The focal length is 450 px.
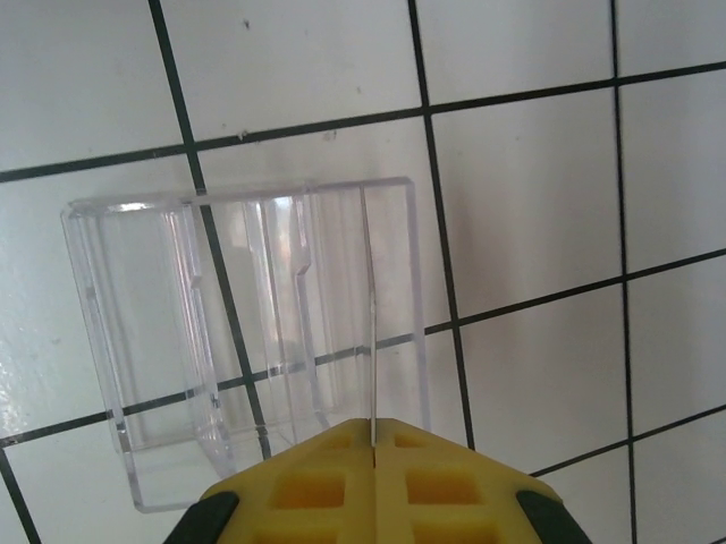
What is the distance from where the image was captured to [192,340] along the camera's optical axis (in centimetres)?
18.7

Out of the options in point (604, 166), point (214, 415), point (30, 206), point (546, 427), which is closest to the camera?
point (30, 206)

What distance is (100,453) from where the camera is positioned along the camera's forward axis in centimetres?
18.7

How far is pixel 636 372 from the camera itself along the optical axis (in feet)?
0.83

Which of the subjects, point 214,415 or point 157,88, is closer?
point 157,88

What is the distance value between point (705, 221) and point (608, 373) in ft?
0.33

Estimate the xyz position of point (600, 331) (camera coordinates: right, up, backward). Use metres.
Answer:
(0.129, -0.030, -0.241)

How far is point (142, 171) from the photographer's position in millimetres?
172

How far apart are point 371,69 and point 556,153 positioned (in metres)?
0.10

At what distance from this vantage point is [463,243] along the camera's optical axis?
211 millimetres

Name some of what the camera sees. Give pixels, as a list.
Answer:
- thin credit card (373, 329)

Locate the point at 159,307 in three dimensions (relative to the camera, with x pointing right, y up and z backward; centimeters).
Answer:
(-8.3, -1.3, -18.2)

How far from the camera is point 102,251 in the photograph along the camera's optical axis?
0.17 m

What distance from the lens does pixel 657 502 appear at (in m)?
0.28

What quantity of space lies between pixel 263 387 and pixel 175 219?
0.08 metres

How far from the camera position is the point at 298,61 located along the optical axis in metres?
0.18

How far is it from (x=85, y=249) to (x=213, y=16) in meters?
0.10

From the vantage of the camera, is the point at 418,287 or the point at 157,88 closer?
the point at 157,88
